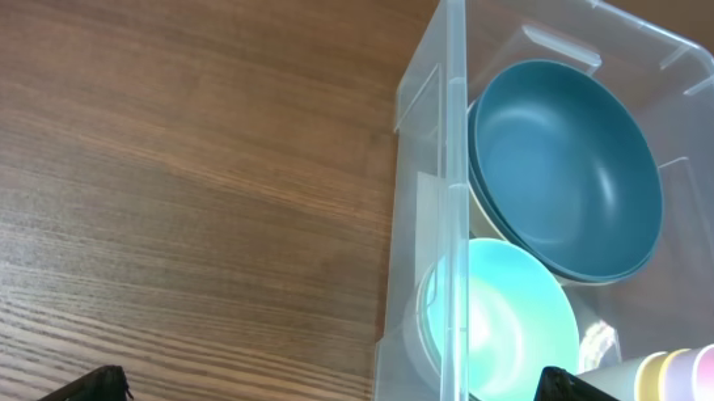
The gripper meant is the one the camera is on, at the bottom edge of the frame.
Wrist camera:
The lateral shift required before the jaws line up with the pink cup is 21.7 centimeters to the right.
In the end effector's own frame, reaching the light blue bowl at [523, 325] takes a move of 14.9 centimeters to the right, 13.6 centimeters down and 19.7 centimeters forward.
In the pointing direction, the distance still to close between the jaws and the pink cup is 10.8 centimeters.
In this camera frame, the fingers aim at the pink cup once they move down.
